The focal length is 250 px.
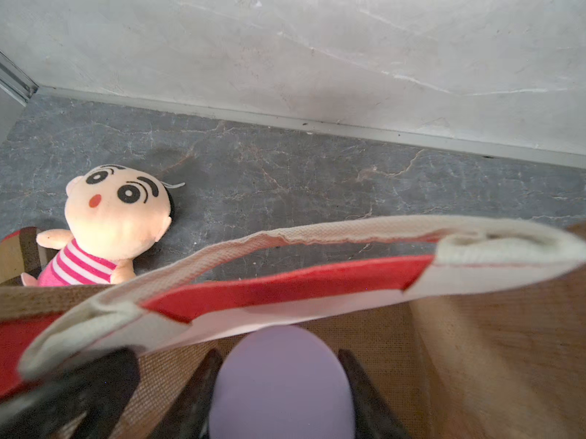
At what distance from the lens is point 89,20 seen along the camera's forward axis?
1.033 feet

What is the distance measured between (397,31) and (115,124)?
41.7cm

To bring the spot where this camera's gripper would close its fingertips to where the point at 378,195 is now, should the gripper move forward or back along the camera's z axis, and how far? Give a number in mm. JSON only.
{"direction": "forward", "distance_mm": 243}

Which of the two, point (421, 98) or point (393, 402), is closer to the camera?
point (393, 402)

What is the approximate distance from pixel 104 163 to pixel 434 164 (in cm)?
48.5

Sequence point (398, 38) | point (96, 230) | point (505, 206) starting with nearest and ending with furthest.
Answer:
point (96, 230) → point (398, 38) → point (505, 206)

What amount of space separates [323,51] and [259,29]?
0.077m

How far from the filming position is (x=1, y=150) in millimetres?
382

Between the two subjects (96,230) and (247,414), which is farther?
(96,230)

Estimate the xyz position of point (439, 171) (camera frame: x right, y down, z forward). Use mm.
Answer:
(203, -63, 348)

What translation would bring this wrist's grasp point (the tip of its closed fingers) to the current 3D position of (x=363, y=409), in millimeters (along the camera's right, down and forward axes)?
(21, -4, -29)

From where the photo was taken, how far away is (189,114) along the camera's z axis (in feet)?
1.276

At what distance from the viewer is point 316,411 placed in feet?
0.236

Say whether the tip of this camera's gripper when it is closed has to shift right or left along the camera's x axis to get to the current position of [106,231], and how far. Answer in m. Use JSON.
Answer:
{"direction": "left", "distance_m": 0.188}

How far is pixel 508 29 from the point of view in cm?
23.9

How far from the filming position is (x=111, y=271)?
261 millimetres

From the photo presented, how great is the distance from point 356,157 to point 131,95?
38.5 centimetres

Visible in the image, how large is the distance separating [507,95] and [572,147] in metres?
0.132

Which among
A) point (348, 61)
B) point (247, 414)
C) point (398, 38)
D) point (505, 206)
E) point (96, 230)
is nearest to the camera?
point (247, 414)

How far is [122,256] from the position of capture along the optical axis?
26.2 cm

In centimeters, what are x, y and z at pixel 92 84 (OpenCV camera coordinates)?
(-34.3, -21.6, 41.1)

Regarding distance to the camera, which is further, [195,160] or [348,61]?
[195,160]

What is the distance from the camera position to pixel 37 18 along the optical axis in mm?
329

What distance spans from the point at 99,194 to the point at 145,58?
0.707 feet

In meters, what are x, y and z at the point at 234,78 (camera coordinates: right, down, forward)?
(-0.083, -0.185, 0.344)

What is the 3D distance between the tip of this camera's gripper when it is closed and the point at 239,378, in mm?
25

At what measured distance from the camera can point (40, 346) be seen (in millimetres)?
67
